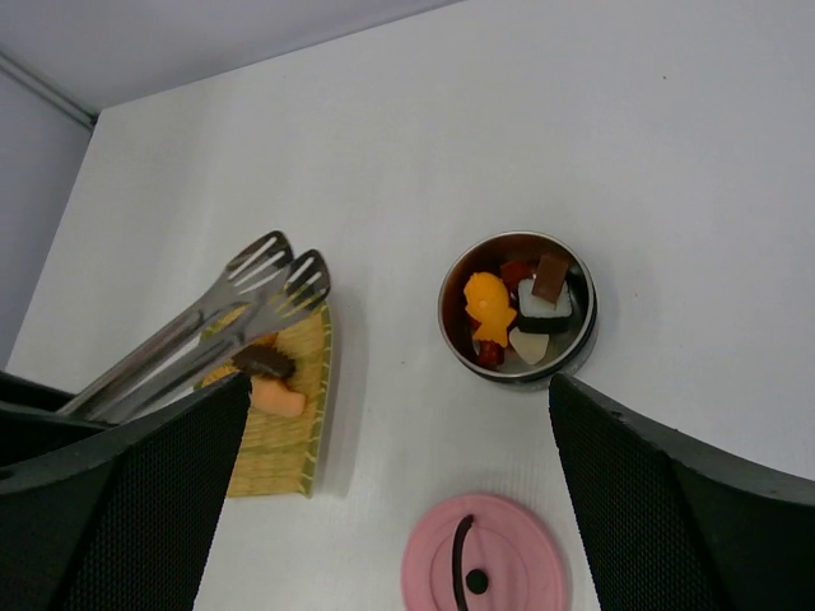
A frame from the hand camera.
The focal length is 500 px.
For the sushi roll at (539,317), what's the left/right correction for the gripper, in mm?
108 millimetres to the right
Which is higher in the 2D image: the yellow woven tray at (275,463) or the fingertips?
the fingertips
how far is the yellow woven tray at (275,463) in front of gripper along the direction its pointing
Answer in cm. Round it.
11 centimetres
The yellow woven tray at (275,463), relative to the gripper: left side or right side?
left
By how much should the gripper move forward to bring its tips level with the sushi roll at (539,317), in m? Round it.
0.17 metres
